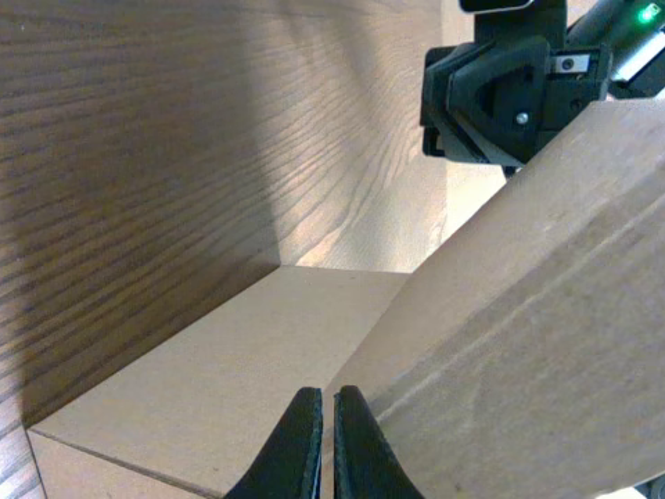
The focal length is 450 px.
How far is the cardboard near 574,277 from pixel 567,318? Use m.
0.008 metres
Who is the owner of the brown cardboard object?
The photo does not make it possible to tell who owns the cardboard object.
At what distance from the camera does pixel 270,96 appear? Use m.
0.303 metres
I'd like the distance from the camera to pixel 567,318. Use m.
0.088 metres
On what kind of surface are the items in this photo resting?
They are resting on a brown surface with a wood-grain appearance.
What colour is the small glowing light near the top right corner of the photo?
Green
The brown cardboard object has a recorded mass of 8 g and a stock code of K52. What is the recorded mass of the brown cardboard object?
8 g
